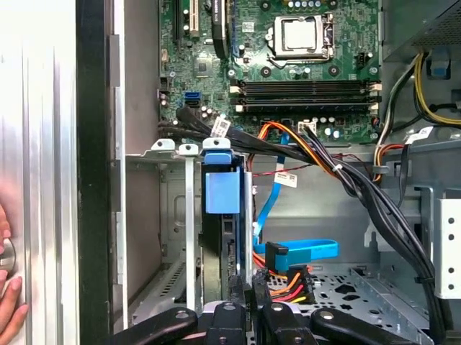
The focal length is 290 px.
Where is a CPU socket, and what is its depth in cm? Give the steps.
Position in the image: (298, 39)
Endpoints: (267, 41), (333, 37)
Apparent size = √((333 - 267)² + (41 - 37)²) = 66 px
True size ≈ 7.2 cm
Distance from the camera = focal length × true size / apparent size = 290 × 7.2 / 66 = 31.6 cm
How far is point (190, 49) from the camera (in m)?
0.320
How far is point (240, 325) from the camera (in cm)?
10.1
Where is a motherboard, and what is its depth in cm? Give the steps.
Position in the image: (250, 62)
Endpoints: (160, 71), (379, 71)
Apparent size = 379 - 160 = 219 px
True size ≈ 24.1 cm
Distance from the camera = focal length × true size / apparent size = 290 × 24.1 / 219 = 31.9 cm
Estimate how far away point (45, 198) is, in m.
0.351
